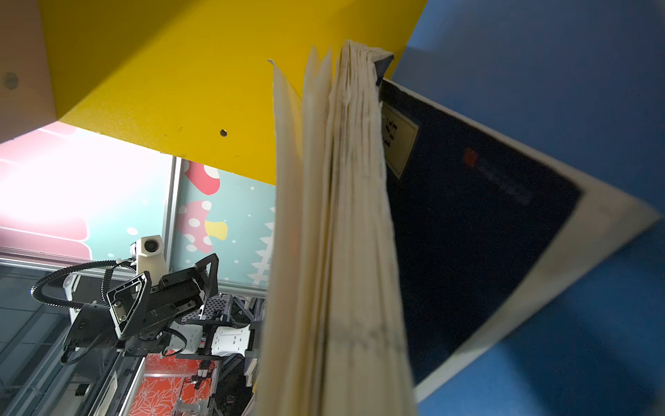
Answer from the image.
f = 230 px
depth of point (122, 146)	22.2 inches.
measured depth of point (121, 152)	22.5 inches.
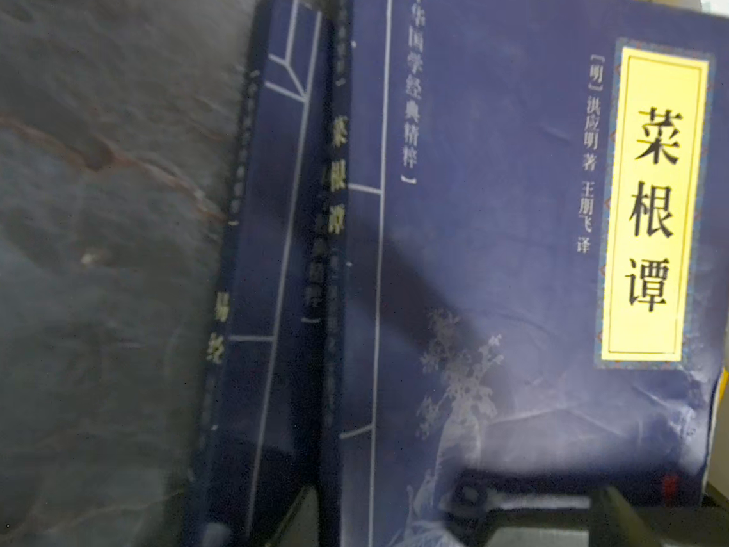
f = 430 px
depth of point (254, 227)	3.8 inches.
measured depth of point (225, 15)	3.9 inches.
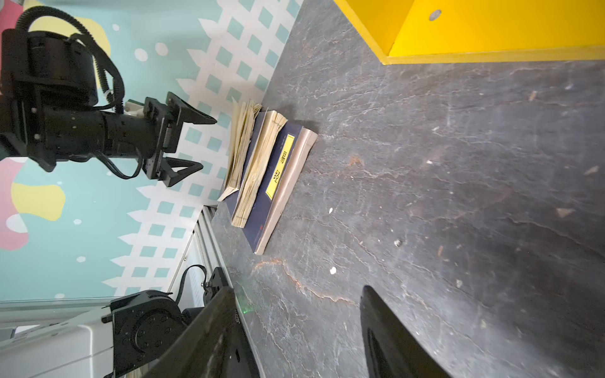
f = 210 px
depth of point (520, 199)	5.2 inches.
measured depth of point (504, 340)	4.8 inches.
